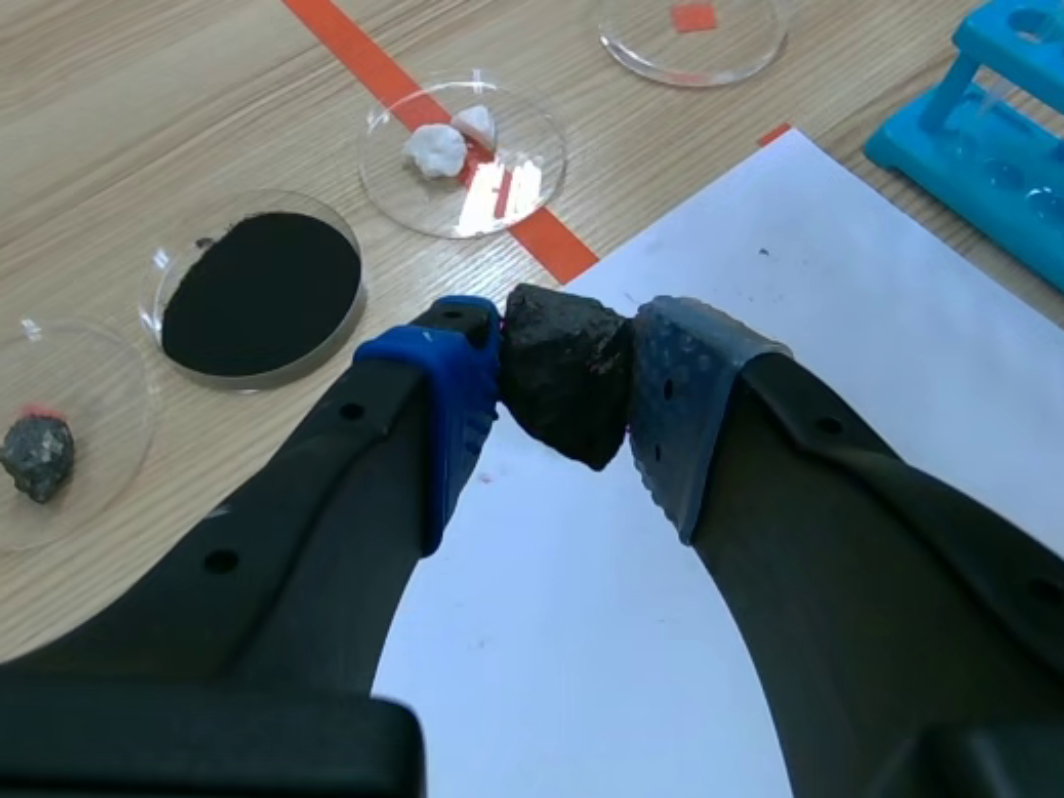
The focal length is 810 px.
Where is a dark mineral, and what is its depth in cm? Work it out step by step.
Location: (564, 357)
Edges: (554, 448), (576, 296)
Apparent size = sqrt((576 - 554)^2 + (448 - 296)^2) = 154 px
True size ≈ 2.9 cm
Distance from the camera = focal length * true size / apparent size = 810 * 2.9 / 154 = 15.3 cm
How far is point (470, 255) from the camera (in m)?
0.329
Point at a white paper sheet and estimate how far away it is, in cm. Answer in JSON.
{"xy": [564, 651], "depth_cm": 25.2}
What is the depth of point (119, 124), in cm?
37.6
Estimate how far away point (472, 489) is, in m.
0.279
